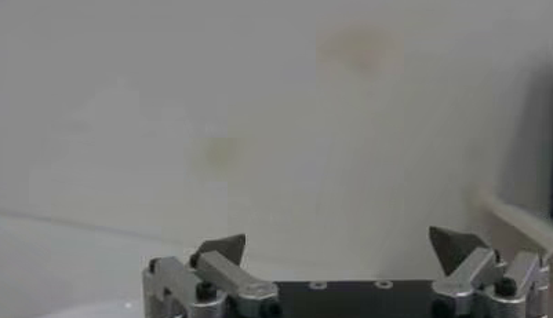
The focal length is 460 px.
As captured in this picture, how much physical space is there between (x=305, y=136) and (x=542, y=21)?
39.2 centimetres

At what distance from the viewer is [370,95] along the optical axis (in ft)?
2.06

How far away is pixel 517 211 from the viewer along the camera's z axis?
0.60 m

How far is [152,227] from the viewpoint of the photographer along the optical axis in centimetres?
64.6

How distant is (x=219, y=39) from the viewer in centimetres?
60.4

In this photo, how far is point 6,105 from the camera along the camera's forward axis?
0.61m

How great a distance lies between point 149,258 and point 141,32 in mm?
291

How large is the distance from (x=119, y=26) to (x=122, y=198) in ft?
0.75

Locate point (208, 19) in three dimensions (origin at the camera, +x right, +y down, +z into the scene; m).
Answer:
(-0.088, -0.183, 0.600)

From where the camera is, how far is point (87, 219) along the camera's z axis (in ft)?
2.10

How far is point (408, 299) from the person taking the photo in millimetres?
155

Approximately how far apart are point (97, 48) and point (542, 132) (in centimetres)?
65.4

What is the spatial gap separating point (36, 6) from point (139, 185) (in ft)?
0.87

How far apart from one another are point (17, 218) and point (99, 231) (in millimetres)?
105

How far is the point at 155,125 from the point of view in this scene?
2.038ft

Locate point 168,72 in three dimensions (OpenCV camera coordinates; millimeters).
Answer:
(-140, -115, 609)

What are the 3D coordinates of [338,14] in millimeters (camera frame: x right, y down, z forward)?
(85, -197, 604)

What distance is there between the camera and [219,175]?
63.8 centimetres
